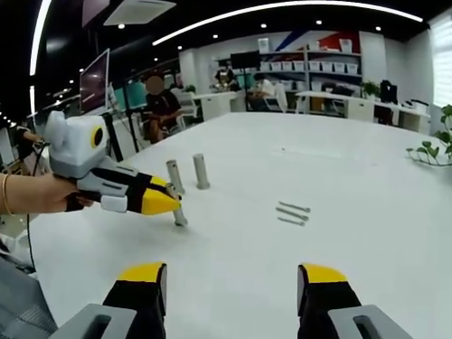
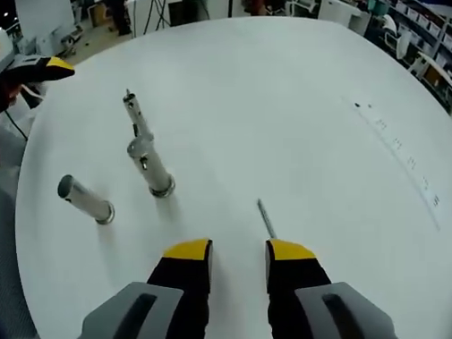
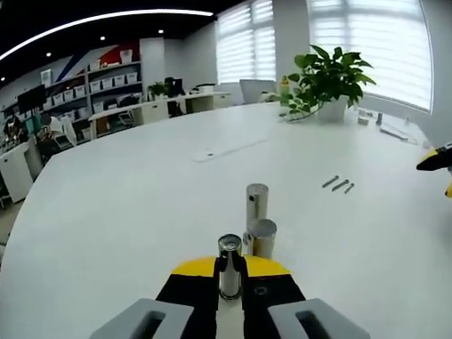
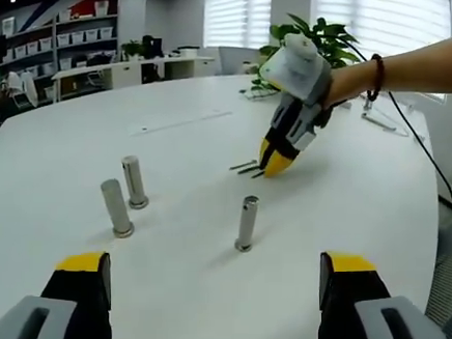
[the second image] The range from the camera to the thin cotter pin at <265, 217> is 0.164 meters.
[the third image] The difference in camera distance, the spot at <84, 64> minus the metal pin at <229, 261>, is 3.294 meters.
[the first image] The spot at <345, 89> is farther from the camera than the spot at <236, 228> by 2.671 meters.
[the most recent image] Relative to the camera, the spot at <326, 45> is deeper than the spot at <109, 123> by 0.177 meters.
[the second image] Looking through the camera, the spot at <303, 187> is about 0.179 meters away.
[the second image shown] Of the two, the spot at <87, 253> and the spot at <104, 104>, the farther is the spot at <104, 104>.
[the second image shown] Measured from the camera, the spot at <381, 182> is 0.179 meters away.
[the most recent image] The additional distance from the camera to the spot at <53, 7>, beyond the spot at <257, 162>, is 2.394 meters.
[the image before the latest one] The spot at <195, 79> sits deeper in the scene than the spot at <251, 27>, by 2.106 meters.
